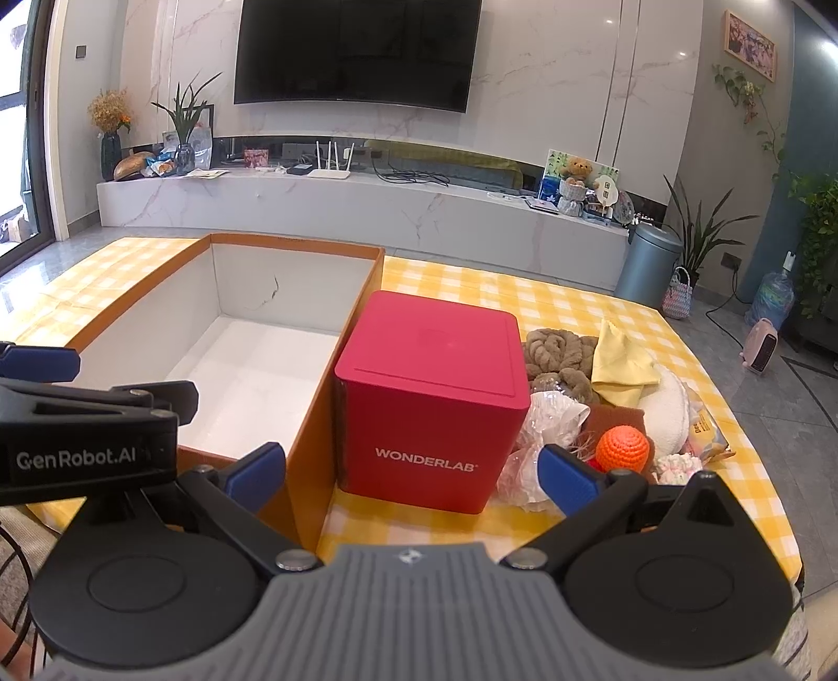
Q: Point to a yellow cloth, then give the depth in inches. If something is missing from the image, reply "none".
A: x=623, y=361, 14 in
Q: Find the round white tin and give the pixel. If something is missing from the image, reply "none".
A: none
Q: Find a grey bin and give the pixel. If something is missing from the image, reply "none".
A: x=647, y=264
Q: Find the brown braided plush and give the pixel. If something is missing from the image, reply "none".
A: x=554, y=357
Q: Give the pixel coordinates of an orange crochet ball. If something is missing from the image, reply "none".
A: x=623, y=447
